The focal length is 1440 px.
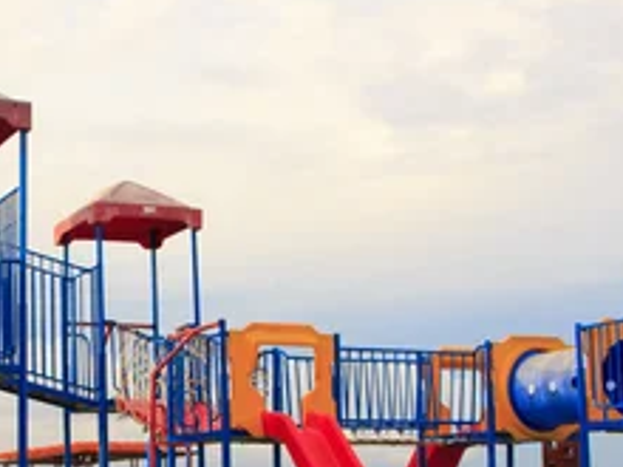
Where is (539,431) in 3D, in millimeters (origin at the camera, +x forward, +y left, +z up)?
(22173, -3370, -2976)

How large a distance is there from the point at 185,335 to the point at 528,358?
5.76 metres

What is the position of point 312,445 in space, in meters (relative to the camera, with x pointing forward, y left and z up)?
(18.98, -0.02, -2.78)

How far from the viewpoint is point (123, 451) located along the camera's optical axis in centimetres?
3489

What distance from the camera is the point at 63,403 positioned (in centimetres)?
1914

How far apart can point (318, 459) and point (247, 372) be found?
64.3 inches

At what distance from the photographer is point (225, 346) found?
1896 cm

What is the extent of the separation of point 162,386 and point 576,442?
276 inches

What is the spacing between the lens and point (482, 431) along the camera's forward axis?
73.1 ft

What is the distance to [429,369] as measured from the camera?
2191cm

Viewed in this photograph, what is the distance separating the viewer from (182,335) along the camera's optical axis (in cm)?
2002

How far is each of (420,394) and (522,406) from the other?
5.05 ft

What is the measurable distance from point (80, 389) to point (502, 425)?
22.8 feet

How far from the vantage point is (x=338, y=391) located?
2069 cm

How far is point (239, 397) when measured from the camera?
19367mm

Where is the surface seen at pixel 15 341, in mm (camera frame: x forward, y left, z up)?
(16528, 3437, -1252)

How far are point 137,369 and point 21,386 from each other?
185 inches

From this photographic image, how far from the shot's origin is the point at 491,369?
72.3ft
